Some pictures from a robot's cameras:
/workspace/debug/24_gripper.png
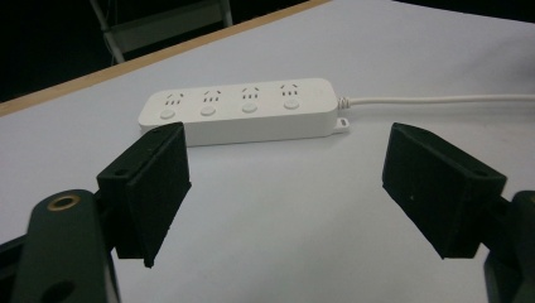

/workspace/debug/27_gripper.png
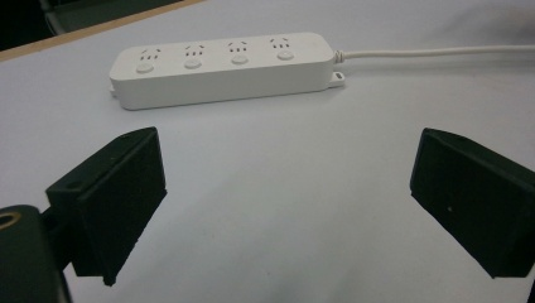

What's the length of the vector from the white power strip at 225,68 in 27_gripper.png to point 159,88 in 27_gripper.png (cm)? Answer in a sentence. A string stretched from the white power strip at 225,68 in 27_gripper.png to point 159,88 in 27_gripper.png would measure 6.0 centimeters.
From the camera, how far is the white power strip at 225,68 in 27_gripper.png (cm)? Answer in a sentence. The white power strip at 225,68 in 27_gripper.png appears at a camera distance of 24.0 centimeters.
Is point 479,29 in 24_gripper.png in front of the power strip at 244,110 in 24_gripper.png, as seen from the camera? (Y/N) N
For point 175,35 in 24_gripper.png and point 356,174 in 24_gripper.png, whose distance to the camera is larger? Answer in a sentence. Ranking point 175,35 in 24_gripper.png and point 356,174 in 24_gripper.png by depth, the farther comes out as point 175,35 in 24_gripper.png.
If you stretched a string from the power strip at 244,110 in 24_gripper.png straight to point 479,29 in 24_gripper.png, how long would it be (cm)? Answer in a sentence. Measured point to point, the power strip at 244,110 in 24_gripper.png and point 479,29 in 24_gripper.png are 43.3 centimeters apart.
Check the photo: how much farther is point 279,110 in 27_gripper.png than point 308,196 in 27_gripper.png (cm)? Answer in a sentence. Relative to point 308,196 in 27_gripper.png, point 279,110 in 27_gripper.png is further back by 6.8 centimeters.
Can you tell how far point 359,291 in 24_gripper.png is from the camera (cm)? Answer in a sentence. Relative to the camera, point 359,291 in 24_gripper.png sits at a depth of 17.1 centimeters.
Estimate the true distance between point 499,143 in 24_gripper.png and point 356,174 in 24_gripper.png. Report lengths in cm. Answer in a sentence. As the crow flies, point 499,143 in 24_gripper.png to point 356,174 in 24_gripper.png is 14.1 centimeters.
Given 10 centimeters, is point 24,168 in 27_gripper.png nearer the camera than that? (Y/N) N
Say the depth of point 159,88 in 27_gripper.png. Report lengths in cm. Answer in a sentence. The range from the camera to point 159,88 in 27_gripper.png is 23.9 centimeters.
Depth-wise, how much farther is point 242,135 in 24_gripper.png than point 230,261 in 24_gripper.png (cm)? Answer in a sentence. The distance from the camera to point 242,135 in 24_gripper.png minus the distance to point 230,261 in 24_gripper.png comes out to 8.7 centimeters.
